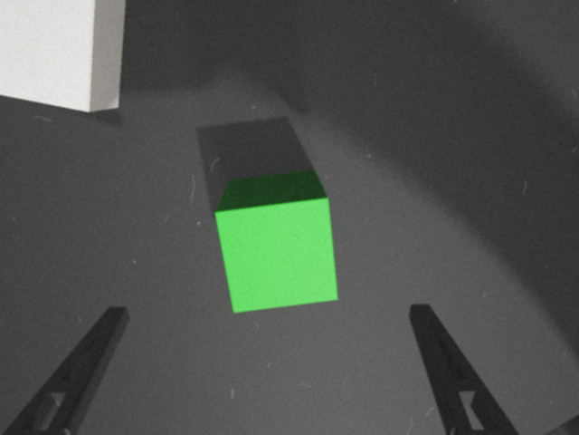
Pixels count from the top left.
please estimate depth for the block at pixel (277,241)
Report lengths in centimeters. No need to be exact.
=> 17 cm.
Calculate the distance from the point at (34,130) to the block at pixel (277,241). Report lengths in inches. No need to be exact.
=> 6 in.
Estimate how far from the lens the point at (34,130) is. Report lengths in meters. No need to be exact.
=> 0.21 m.
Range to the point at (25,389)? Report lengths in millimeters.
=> 258 mm.
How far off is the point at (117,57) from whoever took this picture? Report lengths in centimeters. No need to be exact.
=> 19 cm.
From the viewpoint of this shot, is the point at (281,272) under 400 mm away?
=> Yep.
